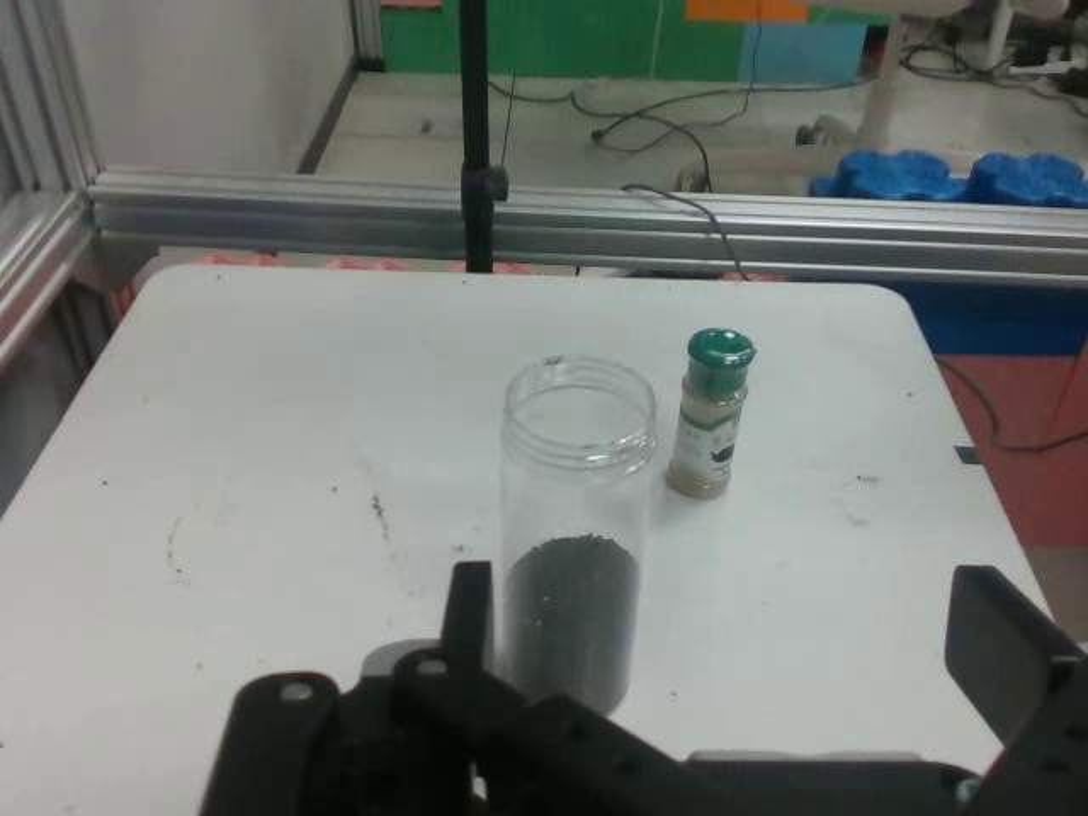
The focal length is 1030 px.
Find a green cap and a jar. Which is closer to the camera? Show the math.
Green cap: pixel (721, 354), depth ≈ 57.1 cm
Jar: pixel (578, 529), depth ≈ 41.5 cm
Comparison: 41.5 < 57.1
Closer to the camera: jar
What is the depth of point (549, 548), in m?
0.42
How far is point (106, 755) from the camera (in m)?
0.48
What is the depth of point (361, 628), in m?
0.54
